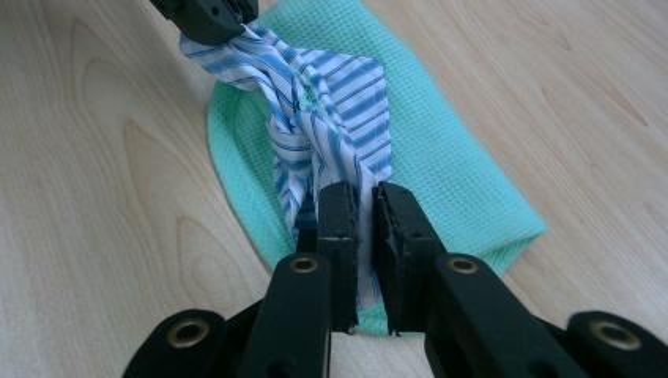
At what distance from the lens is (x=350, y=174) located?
0.09 metres

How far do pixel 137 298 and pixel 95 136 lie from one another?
7.9 cm

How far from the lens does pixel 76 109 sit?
16.2cm

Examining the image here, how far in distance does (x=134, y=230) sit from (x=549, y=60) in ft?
0.89

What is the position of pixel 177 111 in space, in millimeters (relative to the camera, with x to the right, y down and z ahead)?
(-78, -39, 170)

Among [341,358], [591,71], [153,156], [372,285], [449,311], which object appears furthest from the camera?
[591,71]

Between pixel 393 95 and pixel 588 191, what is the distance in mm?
128

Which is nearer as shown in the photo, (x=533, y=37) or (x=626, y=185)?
(x=626, y=185)

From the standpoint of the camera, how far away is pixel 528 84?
221 millimetres

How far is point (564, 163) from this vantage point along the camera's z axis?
0.20 metres

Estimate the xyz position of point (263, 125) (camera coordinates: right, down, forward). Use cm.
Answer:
(-3.3, -3.0, 16.3)

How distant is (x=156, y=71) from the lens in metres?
0.18

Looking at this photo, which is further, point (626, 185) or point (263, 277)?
point (626, 185)

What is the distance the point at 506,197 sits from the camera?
15.9cm

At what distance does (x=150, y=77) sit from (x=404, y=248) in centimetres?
16.6

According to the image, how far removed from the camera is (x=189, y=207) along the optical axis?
0.15 m

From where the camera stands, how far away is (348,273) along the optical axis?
0.239ft

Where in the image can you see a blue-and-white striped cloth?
(331, 101)

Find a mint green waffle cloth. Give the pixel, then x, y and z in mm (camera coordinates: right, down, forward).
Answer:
[440,134], at (52, -26, 166)
